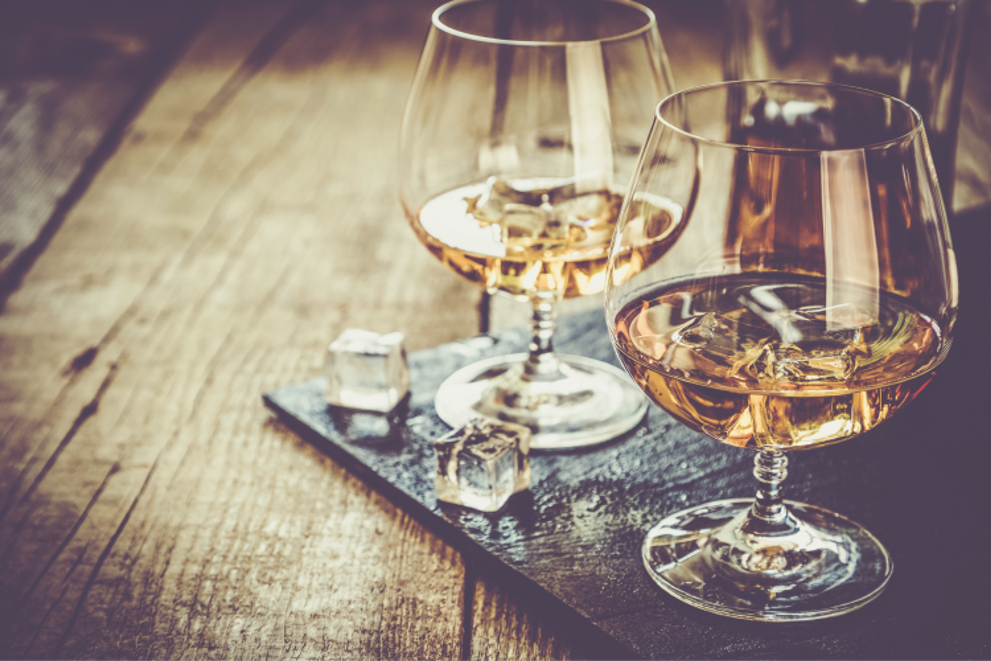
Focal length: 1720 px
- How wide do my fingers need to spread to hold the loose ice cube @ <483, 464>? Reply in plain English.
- Something like 25 millimeters.
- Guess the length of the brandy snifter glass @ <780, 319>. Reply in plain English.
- Looks like 136 millimeters.
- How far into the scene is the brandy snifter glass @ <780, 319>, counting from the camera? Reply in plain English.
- Estimated at 451 millimeters.
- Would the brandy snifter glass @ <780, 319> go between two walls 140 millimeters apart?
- Yep.
